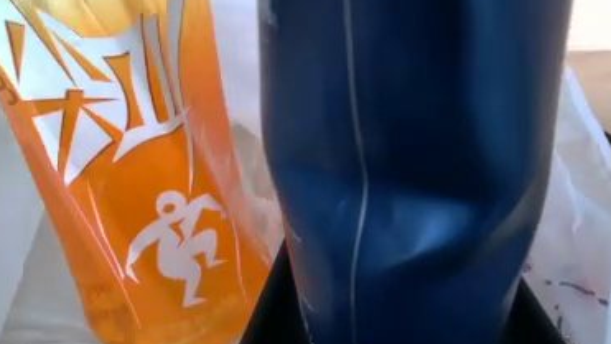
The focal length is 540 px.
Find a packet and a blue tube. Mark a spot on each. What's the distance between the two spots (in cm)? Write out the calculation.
Packet: at (74, 9), depth ~ 11.8 cm
Blue tube: at (415, 18), depth ~ 4.5 cm
Gap in the image plane ~ 7.3 cm
Depth gap = 11.8 - 4.5 = 7.3 cm
Total distance = sqrt(gap in the image plane**2 + depth gap**2) = sqrt(7.3**2 + 7.3**2) = 10.3 cm
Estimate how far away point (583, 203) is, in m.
0.203
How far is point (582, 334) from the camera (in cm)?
17.5
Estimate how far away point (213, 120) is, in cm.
16.6
